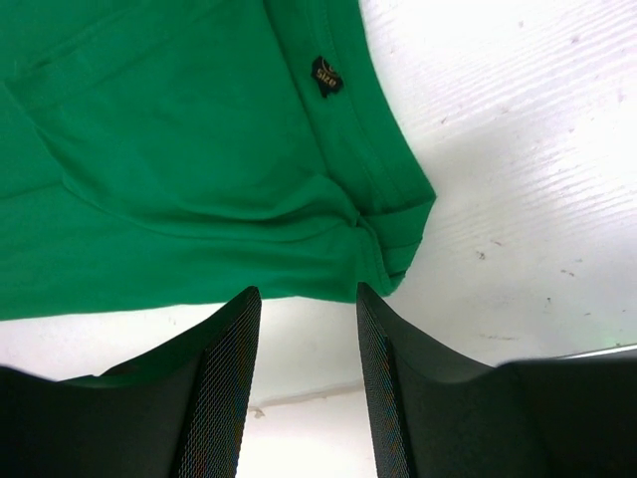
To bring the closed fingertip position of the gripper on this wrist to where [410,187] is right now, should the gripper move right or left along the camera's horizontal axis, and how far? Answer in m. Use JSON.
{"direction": "right", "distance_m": 0.051}

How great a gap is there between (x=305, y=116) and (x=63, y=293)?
0.261 metres

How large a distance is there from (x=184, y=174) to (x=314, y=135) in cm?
8.5

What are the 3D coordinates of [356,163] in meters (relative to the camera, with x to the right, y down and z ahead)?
(0.019, -0.041, 0.203)

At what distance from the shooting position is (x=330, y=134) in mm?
201

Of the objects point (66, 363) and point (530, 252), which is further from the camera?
point (66, 363)

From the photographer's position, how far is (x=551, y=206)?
0.187 m

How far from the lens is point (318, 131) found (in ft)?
0.663

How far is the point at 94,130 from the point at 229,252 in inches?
4.42

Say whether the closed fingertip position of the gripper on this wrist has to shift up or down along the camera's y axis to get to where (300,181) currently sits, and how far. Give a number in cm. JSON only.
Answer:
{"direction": "up", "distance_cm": 5.2}

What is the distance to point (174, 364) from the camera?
0.254 feet

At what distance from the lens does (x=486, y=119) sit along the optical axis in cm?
18.0

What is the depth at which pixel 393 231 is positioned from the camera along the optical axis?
20.7 cm

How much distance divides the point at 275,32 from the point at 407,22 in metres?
0.063

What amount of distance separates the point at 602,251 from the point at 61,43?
311 millimetres

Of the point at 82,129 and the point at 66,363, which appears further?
the point at 66,363

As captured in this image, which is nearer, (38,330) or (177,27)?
(177,27)

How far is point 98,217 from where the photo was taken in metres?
0.272

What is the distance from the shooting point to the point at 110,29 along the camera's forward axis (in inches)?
8.26

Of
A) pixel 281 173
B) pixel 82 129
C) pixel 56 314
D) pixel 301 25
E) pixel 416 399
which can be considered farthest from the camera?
pixel 56 314

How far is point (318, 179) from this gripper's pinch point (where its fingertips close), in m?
0.077

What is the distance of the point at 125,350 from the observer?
333 mm

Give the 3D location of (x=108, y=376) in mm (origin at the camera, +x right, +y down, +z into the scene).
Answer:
(-38, 24, 70)

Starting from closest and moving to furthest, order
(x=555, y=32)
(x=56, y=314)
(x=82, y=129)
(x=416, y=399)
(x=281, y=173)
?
(x=416, y=399) < (x=555, y=32) < (x=281, y=173) < (x=82, y=129) < (x=56, y=314)

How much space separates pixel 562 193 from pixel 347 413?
0.666 ft

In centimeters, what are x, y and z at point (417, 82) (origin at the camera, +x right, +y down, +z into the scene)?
(4.5, -7.5, 18.2)

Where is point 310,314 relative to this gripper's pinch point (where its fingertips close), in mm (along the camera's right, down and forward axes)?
(-2, 28, 110)
